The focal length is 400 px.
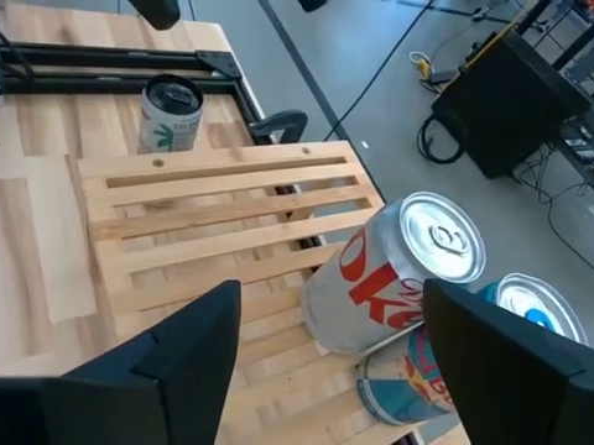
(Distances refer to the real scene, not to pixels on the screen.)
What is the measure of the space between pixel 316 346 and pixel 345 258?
0.084 m

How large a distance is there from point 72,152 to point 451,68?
10.041 ft

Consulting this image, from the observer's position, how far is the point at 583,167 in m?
2.296

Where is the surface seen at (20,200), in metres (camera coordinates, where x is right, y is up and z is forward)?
(-0.298, 0.023, 0.431)

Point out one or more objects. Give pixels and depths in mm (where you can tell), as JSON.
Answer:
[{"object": "silver-and-red can", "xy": [402, 278], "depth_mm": 200}, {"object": "blue-topped can", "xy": [525, 307]}]

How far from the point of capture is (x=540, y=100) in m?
2.002

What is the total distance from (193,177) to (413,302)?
206mm

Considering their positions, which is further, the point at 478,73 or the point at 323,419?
the point at 478,73

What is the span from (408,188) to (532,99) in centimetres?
77.6

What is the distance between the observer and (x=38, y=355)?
361 millimetres

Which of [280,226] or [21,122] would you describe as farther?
[21,122]

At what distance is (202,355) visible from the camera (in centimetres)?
7.5

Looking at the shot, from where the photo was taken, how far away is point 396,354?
0.788 feet

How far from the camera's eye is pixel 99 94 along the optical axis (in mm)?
549

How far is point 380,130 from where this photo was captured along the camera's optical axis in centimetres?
223.6

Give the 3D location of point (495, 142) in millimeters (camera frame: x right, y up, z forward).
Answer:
(1113, 446, 2235)

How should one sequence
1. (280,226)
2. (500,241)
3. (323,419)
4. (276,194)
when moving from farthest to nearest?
1. (500,241)
2. (276,194)
3. (280,226)
4. (323,419)

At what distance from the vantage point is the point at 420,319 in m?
0.219
